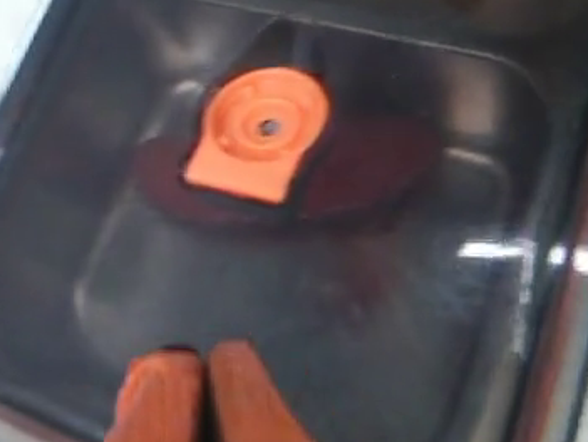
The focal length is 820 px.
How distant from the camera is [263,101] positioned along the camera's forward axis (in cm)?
20.7

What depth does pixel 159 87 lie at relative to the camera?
275 mm

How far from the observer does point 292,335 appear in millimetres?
250

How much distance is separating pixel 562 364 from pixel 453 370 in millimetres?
75

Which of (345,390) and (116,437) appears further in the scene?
(345,390)

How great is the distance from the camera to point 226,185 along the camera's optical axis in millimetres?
196

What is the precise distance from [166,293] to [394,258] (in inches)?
2.84

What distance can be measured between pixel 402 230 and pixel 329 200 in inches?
0.94

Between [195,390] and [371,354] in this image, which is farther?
[371,354]

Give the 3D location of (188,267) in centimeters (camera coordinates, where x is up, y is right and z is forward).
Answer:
(-1.5, -3.4, 26.4)

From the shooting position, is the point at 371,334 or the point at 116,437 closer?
the point at 116,437

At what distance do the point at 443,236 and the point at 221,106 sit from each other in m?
0.084

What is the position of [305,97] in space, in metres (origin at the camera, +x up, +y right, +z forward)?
(0.030, 0.003, 0.205)

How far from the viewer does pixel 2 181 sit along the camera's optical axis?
8.96 inches

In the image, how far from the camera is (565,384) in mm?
163

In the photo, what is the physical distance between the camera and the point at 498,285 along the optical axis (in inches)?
9.53

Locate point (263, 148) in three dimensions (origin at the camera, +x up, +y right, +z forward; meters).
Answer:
(0.018, -0.007, 0.200)

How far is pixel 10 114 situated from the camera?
230mm

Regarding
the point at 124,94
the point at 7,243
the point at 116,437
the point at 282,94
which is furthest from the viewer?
the point at 124,94

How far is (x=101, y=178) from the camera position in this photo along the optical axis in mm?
269

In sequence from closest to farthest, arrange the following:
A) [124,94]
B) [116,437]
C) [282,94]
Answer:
1. [116,437]
2. [282,94]
3. [124,94]
